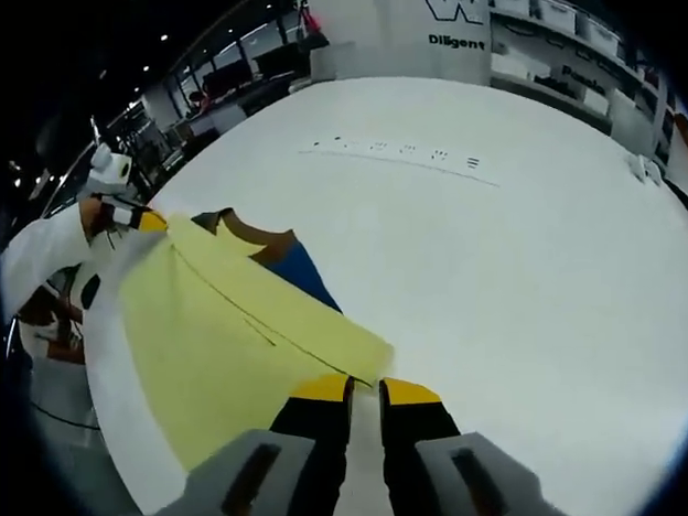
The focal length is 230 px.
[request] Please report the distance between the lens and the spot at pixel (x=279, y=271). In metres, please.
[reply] 0.187 m.
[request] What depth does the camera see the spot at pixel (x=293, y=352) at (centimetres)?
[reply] 14.3 cm.
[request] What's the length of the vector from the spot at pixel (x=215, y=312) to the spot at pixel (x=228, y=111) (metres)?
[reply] 2.249 m.
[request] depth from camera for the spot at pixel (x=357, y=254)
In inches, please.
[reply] 7.2 in.
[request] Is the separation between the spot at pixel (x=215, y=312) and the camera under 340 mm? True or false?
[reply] True.
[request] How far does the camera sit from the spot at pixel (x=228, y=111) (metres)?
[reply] 1.640 m.
